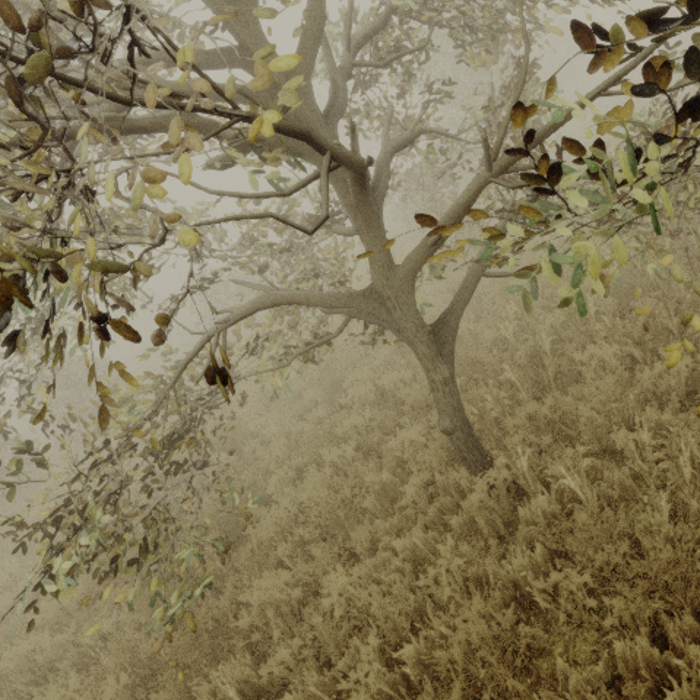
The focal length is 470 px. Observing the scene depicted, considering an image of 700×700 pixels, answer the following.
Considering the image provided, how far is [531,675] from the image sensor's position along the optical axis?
11.2 ft

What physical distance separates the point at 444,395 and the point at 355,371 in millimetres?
4119

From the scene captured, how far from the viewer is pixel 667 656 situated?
2805 mm

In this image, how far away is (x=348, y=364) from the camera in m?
9.52

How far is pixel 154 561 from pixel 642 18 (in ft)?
15.9

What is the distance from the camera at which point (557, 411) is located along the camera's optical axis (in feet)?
16.1

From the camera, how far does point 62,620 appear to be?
722cm

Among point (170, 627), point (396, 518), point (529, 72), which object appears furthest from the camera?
point (529, 72)

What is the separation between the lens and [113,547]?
15.0 feet

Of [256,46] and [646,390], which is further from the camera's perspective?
[646,390]

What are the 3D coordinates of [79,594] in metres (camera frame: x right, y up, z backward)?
(-3.65, -3.29, -7.15)

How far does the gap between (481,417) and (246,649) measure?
334cm

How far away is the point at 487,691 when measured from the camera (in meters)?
3.28

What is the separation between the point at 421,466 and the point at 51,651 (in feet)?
16.6

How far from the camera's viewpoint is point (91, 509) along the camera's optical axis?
3.62 meters

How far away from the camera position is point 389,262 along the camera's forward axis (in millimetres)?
4111

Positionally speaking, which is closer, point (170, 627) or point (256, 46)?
point (256, 46)

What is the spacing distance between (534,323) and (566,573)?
163 inches

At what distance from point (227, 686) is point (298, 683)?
2.11 ft

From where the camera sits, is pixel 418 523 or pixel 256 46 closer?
pixel 256 46

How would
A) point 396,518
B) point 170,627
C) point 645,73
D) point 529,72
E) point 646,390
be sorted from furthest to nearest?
point 529,72
point 396,518
point 646,390
point 170,627
point 645,73

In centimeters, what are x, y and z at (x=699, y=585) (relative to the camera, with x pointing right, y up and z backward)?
(234, -155, -306)

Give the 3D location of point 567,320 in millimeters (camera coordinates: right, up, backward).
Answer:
(2951, 409, -6028)
